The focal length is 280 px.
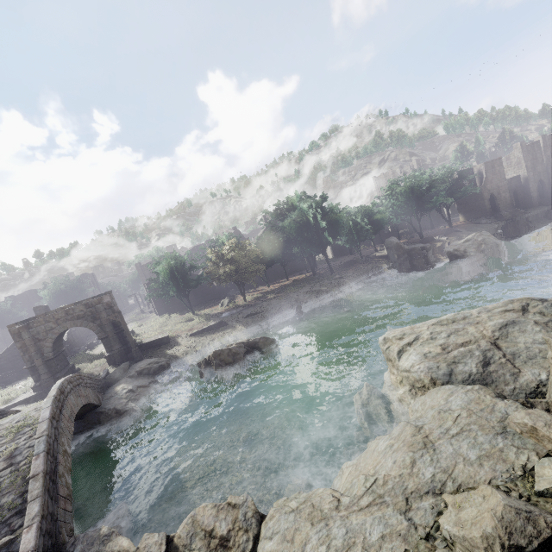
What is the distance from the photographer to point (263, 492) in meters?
9.78

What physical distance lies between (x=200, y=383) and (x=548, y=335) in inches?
731

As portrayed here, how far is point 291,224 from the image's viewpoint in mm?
37938

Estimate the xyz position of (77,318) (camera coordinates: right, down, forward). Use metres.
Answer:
(-17.64, 3.79, 24.48)

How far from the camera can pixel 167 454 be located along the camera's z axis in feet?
44.4

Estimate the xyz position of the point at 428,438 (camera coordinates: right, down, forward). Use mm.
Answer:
(4001, 4273, 7254)

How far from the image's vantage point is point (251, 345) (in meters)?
20.6

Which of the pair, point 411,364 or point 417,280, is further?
point 417,280

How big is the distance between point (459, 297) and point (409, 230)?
44198 mm

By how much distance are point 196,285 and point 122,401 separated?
63.1 feet

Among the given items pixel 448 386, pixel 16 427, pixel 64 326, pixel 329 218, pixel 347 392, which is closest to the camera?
pixel 448 386

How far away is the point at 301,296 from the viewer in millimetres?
33594

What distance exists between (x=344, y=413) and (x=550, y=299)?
973 centimetres

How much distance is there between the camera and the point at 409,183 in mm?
46094

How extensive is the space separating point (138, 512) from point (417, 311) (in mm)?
21212

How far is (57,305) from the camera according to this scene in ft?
183

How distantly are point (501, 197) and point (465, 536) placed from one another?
64.5 m

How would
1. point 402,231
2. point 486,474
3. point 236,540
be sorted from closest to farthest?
point 486,474
point 236,540
point 402,231

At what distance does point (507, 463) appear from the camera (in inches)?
238

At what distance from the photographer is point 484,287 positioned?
24.8 metres

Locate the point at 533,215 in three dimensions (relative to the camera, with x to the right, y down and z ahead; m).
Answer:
(45.80, -10.82, 49.09)

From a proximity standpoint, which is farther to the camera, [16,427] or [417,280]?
[417,280]

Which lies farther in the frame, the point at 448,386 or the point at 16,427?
the point at 16,427
